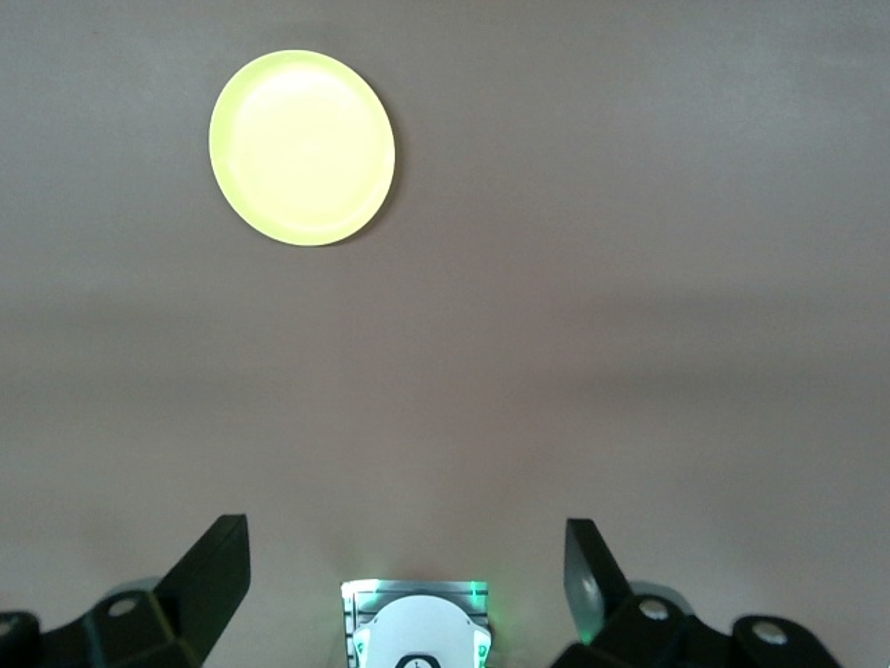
[request] how wide would u say the yellow plate located at (x=303, y=146) is
In cm, please.
[reply] Just about 18.7 cm.
